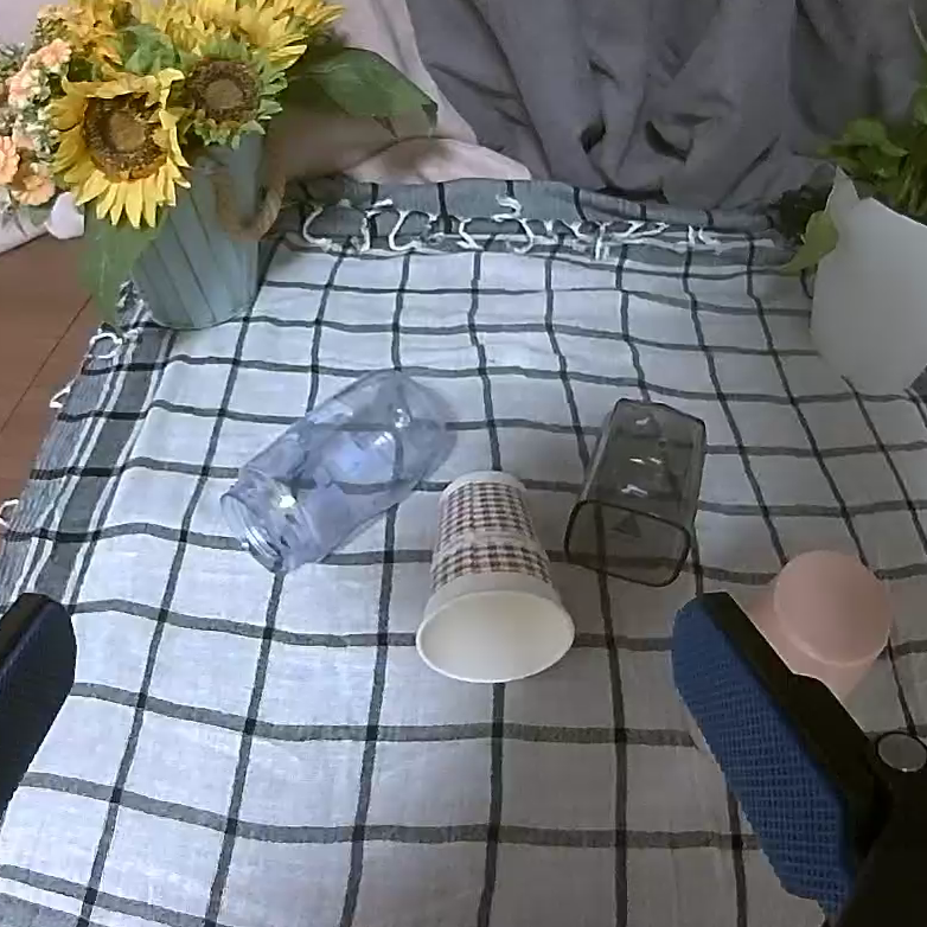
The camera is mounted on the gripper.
Which way the dark grey cup seen at (x=634, y=494) moves to reach the checked cloth seen at (x=333, y=796), left or right in the image: left.
Compared with the checked cloth seen at (x=333, y=796), the sunflower vase is, in distance from the camera, farther.
direction to move the white plant pot seen at (x=896, y=293) to reach the dark grey cup seen at (x=634, y=494), left or right: left
